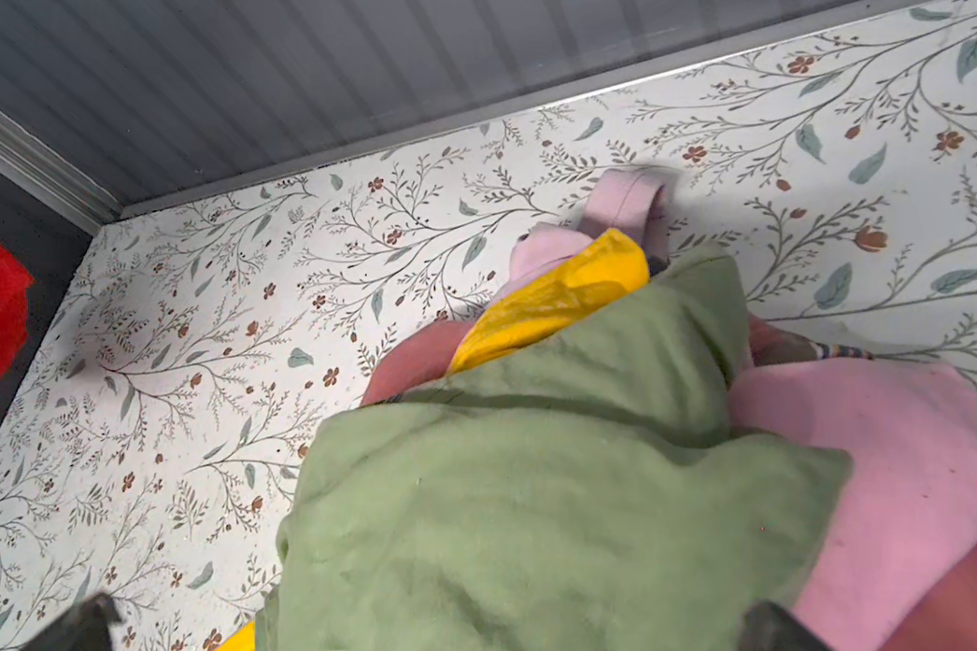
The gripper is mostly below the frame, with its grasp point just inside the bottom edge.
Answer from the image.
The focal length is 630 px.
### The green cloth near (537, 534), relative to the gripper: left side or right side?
right

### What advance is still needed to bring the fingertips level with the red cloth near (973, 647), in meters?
roughly 0.094m

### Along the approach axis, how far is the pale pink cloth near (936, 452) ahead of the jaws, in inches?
roughly 5.6in

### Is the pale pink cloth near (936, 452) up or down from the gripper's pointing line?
down

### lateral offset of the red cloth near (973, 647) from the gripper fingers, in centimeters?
right by 21.5cm

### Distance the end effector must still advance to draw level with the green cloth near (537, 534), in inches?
roughly 4.3in

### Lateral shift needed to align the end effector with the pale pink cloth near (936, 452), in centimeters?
right by 21.9cm

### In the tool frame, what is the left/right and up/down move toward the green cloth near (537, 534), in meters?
right by 0.044m, then down by 0.100m

